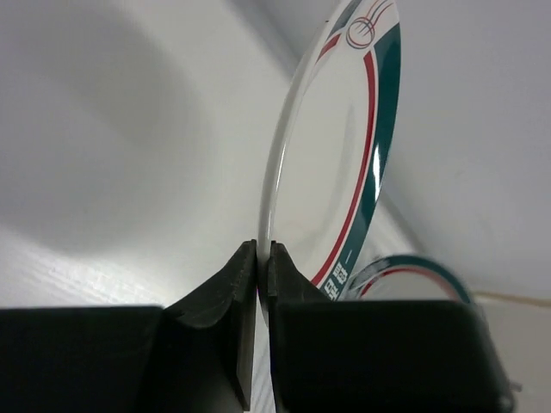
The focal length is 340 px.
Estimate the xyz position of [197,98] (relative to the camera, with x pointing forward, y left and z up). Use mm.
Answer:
(394, 95, 127)

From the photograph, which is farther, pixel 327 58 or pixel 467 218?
pixel 467 218

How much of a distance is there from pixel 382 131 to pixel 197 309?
199 millimetres

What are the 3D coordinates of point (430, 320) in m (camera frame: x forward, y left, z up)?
(0.032, -0.015, -0.011)

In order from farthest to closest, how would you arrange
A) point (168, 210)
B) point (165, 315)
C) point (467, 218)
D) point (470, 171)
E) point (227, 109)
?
1. point (467, 218)
2. point (470, 171)
3. point (227, 109)
4. point (168, 210)
5. point (165, 315)

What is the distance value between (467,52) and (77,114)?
0.47 metres

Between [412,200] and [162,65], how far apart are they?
61.1 centimetres

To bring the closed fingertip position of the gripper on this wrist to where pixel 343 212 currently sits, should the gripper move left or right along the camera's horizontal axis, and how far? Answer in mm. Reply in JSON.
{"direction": "right", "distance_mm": 51}

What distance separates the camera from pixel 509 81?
459 millimetres

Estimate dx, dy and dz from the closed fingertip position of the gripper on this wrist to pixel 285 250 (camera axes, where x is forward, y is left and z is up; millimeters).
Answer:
(-19, -9, 2)

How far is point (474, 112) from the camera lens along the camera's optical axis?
0.52 m

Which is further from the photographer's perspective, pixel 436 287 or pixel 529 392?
pixel 529 392

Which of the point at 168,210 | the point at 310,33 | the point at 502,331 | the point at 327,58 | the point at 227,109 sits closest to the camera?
the point at 327,58

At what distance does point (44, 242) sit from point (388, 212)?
670mm

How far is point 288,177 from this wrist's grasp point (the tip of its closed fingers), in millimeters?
49

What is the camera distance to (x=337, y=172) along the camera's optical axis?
0.22 meters

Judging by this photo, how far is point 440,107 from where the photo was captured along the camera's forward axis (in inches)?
20.93

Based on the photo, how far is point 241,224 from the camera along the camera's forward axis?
43.3 cm

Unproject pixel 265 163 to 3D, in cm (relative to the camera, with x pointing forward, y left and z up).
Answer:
(47.3, 1.8, 6.1)

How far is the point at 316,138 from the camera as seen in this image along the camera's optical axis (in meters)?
0.19

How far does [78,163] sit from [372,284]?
1.591 ft

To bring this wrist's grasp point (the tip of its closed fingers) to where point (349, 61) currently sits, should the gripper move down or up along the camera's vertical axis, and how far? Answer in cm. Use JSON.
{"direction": "up", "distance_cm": 9.9}

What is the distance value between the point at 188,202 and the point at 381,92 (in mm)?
242

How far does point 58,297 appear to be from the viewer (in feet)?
0.93

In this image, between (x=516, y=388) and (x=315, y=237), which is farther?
(x=516, y=388)

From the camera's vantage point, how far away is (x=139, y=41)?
0.34 metres

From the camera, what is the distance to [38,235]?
27.4cm
